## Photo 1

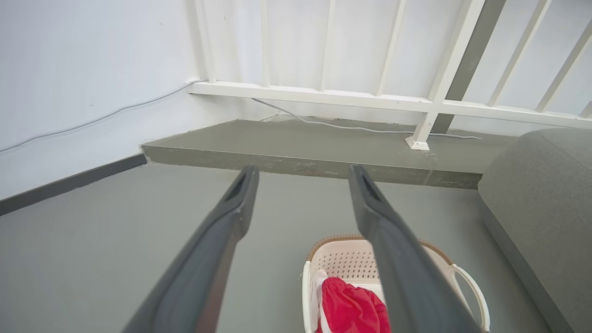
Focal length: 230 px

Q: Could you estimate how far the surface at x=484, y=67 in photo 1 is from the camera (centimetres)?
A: 85.7
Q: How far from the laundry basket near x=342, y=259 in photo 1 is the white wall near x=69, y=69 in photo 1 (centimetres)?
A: 83.4
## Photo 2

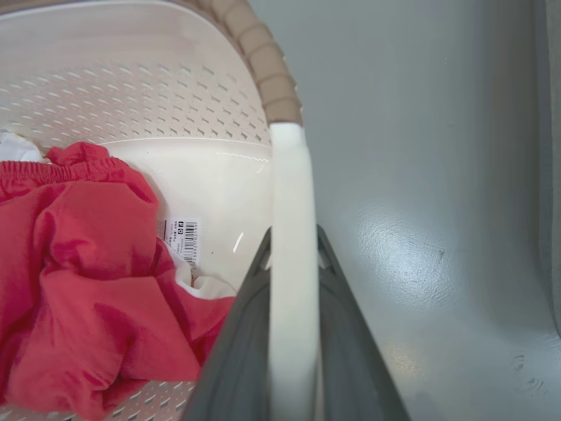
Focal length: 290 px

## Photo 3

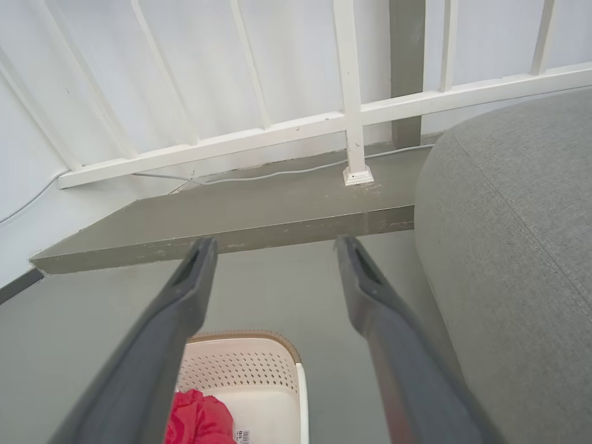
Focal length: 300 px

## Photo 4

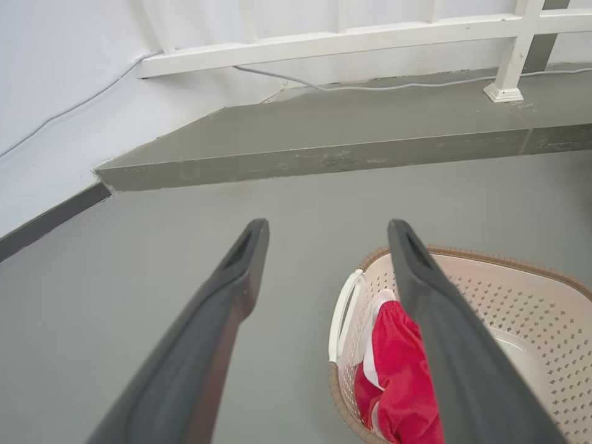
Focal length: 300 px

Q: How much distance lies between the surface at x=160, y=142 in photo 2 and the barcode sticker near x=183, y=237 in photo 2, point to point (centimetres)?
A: 7.8
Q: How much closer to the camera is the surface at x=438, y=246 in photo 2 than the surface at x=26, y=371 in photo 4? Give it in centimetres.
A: 18.3
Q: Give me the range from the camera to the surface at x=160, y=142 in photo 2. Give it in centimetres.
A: 22.7
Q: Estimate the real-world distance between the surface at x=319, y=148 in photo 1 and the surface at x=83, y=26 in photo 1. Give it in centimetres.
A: 74.8
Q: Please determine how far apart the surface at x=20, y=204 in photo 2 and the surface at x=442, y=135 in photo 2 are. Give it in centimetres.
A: 40.1
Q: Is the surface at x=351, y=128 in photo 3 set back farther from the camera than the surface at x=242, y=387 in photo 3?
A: yes
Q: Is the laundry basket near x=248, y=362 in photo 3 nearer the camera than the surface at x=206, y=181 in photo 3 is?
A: yes
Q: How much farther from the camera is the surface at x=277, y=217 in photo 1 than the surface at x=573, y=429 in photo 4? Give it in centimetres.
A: 36.5
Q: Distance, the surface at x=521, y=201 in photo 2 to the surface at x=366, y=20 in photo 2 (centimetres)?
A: 29.5
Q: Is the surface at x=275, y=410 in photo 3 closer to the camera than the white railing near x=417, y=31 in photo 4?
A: yes
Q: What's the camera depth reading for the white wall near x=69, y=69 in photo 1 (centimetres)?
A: 56.6
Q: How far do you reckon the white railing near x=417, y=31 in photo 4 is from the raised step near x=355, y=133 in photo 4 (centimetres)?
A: 24.0
